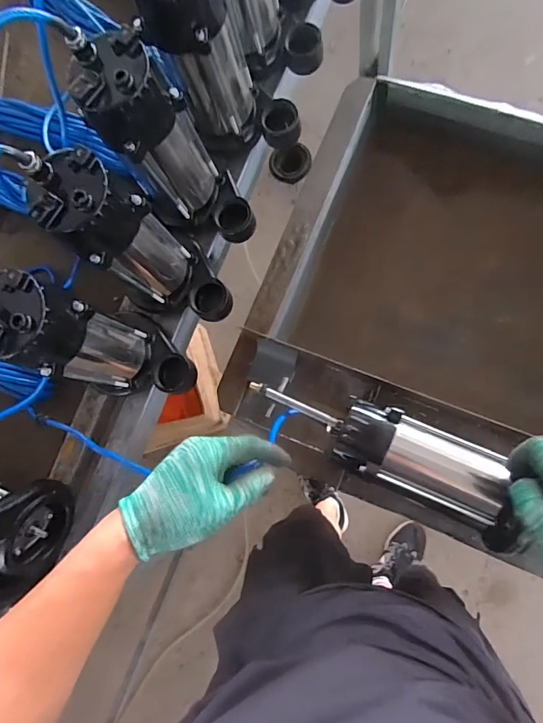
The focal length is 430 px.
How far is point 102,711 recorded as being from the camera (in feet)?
3.941

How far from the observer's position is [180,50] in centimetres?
52.8

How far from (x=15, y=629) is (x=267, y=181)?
4.828 feet

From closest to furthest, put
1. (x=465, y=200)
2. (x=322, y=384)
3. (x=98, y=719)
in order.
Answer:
(x=322, y=384) < (x=465, y=200) < (x=98, y=719)

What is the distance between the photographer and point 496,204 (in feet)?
2.425

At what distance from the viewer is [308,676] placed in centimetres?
28.6

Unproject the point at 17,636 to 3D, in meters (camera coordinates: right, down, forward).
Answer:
(-0.178, 0.194, 0.296)

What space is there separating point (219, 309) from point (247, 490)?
0.301 m

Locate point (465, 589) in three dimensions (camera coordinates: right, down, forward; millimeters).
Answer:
(589, 693, 1209)

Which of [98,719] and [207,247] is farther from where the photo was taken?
[98,719]

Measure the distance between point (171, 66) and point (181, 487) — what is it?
510mm

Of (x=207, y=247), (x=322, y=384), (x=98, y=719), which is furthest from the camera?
(x=98, y=719)

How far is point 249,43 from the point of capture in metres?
0.651

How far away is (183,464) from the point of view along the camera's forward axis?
0.358 m

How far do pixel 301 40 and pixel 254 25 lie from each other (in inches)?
2.69

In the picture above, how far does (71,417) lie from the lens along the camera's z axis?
64.6 centimetres

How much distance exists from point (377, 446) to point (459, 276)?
0.469 meters

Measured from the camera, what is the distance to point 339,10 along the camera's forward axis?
150.0 cm

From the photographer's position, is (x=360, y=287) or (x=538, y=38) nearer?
(x=360, y=287)

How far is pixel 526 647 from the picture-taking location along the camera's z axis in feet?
3.727

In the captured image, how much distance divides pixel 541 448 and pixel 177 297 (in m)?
0.483

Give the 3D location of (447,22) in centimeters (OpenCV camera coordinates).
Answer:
(66.1, -125.9, 164.6)

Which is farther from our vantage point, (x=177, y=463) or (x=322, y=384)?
(x=322, y=384)
